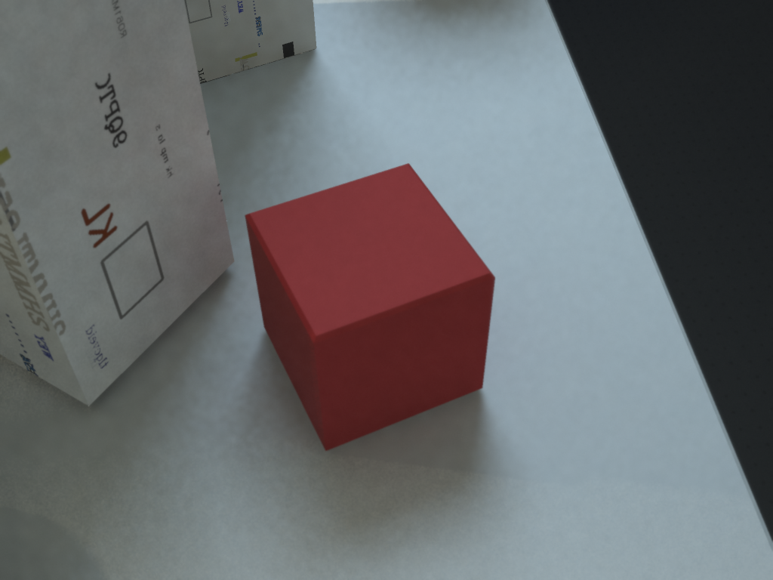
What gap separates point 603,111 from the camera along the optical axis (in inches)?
59.71

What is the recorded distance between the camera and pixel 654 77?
5.183 feet

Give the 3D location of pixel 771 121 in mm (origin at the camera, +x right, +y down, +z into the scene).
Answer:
(631, -277, 1494)

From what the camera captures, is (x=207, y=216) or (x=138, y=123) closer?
(x=138, y=123)

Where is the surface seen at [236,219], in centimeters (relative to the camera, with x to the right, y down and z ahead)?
(-5.0, -2.3, 30.3)

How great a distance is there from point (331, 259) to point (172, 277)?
0.194ft

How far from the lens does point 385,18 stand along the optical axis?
385 millimetres

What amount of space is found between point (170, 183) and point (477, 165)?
0.120m

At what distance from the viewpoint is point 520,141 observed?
1.079 ft

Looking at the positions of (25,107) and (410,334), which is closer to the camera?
(25,107)

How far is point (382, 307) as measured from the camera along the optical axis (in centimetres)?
21.3

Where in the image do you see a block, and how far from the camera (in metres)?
[371,302], 0.214 metres

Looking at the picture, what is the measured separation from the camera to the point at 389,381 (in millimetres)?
232

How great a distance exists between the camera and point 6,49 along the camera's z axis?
0.179 meters

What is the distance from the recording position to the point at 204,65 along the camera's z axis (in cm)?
34.9

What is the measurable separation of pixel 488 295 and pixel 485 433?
0.043 m
